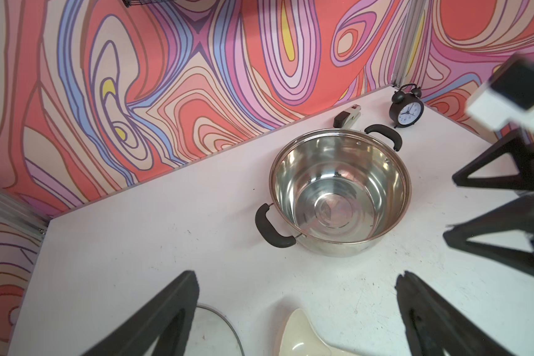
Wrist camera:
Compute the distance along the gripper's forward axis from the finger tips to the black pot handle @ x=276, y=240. approx. 17.3 centimeters
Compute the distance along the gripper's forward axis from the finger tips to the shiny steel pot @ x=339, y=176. approx. 39.0 centimeters
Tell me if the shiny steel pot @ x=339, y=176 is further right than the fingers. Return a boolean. true
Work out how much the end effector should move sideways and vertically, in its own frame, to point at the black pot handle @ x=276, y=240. left 3.2 centimeters; down 14.8 centimeters
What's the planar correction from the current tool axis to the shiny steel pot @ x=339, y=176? right 10.3 centimeters; down 16.7 centimeters
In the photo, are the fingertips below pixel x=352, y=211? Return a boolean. true
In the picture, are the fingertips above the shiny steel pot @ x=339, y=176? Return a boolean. false
